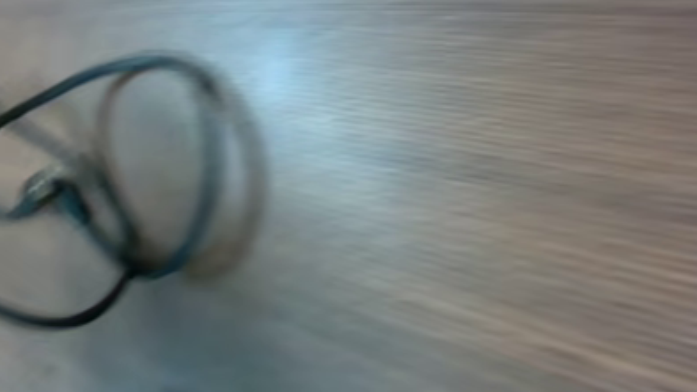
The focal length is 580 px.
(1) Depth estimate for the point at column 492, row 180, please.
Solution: The camera is separated from the point at column 492, row 180 by 193 mm.
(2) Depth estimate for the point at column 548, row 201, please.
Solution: The camera is separated from the point at column 548, row 201 by 185 mm.
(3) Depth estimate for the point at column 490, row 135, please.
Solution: The camera is separated from the point at column 490, row 135 by 194 mm.
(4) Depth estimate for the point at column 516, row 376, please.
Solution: The camera is separated from the point at column 516, row 376 by 187 mm.
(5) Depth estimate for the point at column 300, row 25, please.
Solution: The camera is separated from the point at column 300, row 25 by 228 mm.
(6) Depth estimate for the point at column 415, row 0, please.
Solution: The camera is separated from the point at column 415, row 0 by 208 mm.
